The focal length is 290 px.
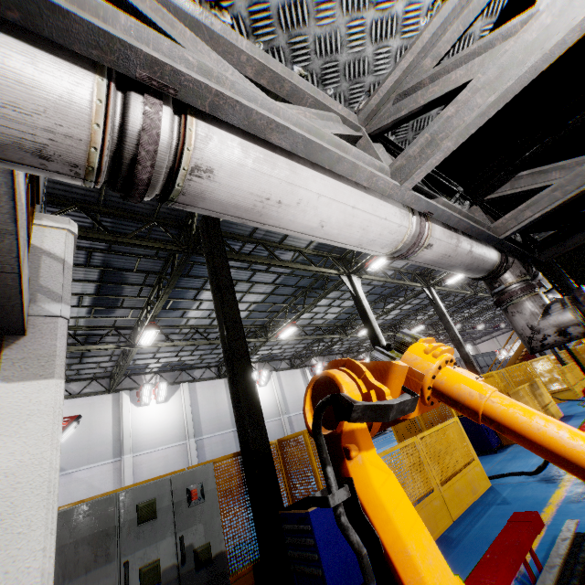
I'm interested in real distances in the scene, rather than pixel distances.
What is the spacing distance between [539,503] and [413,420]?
3232 millimetres

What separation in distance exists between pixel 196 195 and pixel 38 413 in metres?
2.81

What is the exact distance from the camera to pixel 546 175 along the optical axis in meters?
2.96

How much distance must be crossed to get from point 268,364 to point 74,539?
23.9 metres

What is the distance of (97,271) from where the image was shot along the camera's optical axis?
407 inches

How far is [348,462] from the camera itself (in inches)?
48.3

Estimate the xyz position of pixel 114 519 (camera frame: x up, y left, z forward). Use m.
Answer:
(-2.95, 2.31, 3.80)

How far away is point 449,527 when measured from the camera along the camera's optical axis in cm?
527

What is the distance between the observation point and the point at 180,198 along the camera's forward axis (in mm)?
1340

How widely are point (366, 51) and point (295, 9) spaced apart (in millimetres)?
549

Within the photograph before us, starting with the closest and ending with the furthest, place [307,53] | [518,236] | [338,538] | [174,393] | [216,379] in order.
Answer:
[307,53] → [338,538] → [518,236] → [174,393] → [216,379]

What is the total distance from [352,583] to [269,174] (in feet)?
17.5

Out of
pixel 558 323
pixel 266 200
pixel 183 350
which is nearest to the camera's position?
pixel 266 200

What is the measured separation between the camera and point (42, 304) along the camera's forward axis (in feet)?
10.3

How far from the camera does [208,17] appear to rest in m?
1.53

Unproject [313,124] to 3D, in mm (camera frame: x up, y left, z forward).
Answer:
(907, -116, 1582)

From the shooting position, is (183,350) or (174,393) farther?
(174,393)

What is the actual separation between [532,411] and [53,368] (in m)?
3.77

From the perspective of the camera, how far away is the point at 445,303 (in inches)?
1083

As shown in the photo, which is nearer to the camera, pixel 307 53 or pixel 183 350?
pixel 307 53

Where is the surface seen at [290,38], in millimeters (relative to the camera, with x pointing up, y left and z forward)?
(1512, 14, 1743)

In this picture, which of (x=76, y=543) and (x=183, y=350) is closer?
(x=76, y=543)

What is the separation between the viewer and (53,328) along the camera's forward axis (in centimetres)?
310
